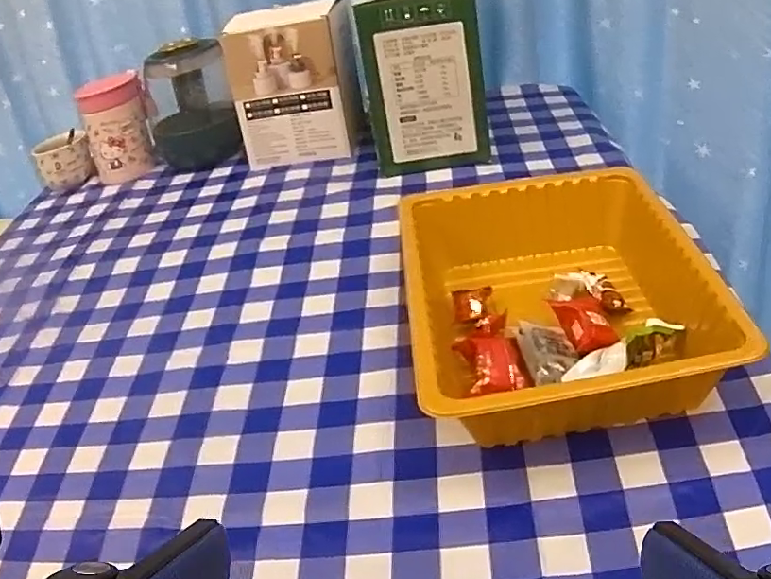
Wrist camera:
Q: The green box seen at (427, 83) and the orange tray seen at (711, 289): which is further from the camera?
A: green box
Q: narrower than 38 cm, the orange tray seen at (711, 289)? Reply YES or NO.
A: YES
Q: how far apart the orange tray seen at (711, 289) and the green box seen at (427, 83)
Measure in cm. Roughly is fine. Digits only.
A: 41
